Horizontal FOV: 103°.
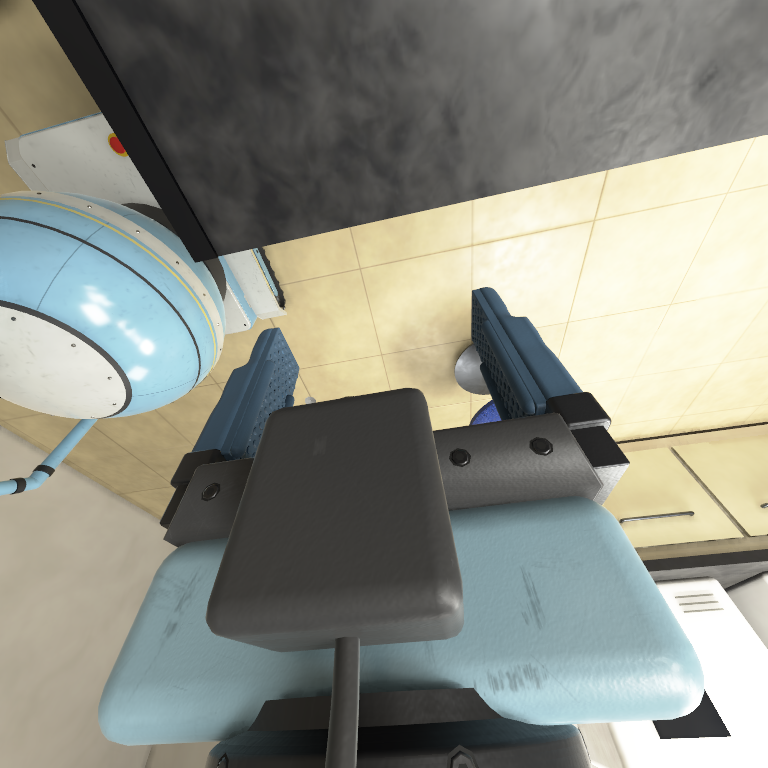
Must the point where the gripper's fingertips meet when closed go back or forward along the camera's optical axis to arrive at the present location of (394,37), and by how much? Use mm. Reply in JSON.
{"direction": "forward", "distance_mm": 103}

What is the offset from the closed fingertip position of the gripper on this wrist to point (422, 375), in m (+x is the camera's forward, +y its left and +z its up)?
(1.471, -0.211, 0.019)

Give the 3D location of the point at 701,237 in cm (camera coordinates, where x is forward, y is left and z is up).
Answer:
(118.2, -124.5, 57.4)

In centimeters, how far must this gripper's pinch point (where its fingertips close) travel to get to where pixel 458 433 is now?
9.4

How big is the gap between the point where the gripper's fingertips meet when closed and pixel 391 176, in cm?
26.3

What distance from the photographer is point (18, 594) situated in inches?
68.53

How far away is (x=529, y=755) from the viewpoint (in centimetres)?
3.7

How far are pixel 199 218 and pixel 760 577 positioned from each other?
2.744 metres

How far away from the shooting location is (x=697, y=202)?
1.097 m

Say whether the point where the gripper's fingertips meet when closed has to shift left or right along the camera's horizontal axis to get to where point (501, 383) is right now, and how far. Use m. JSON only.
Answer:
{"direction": "right", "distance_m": 0.049}

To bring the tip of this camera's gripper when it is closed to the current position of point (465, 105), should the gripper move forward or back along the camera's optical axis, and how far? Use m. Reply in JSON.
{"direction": "forward", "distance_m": 0.135}

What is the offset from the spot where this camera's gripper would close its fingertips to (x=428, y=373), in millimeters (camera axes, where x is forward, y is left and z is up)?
(1462, -242, 30)

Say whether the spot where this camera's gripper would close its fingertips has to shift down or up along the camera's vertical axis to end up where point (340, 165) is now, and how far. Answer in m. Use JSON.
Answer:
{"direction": "up", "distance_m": 0.205}

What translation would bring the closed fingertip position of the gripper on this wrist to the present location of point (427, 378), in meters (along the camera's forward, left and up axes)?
(1.487, -0.240, 0.003)

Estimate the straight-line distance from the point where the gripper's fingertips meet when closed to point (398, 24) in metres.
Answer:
0.294

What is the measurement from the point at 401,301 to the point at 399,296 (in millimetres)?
26

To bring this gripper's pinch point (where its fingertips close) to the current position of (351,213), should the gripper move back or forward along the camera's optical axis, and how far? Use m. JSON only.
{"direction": "forward", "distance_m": 0.195}

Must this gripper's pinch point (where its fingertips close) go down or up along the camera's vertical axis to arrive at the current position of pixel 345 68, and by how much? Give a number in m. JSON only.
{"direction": "up", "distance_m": 0.257}

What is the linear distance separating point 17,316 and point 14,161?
2.344ft

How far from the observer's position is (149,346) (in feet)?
2.110
